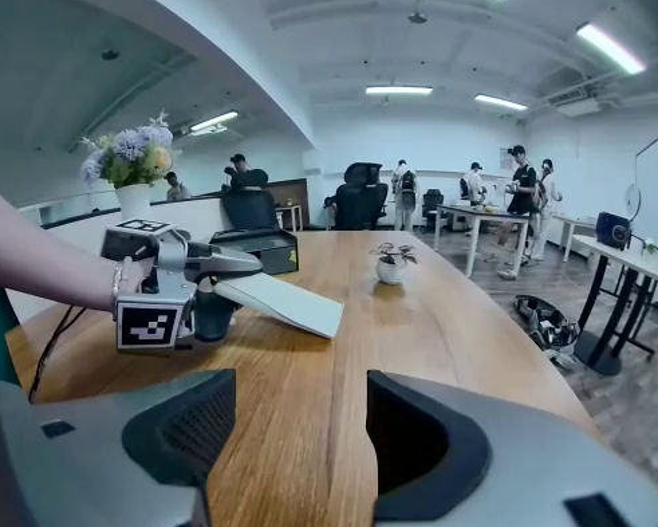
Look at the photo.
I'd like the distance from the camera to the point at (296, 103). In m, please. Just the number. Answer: 2.94
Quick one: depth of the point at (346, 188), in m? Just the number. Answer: 1.43
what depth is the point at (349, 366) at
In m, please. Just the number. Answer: 0.20
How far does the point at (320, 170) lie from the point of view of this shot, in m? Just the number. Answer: 4.62
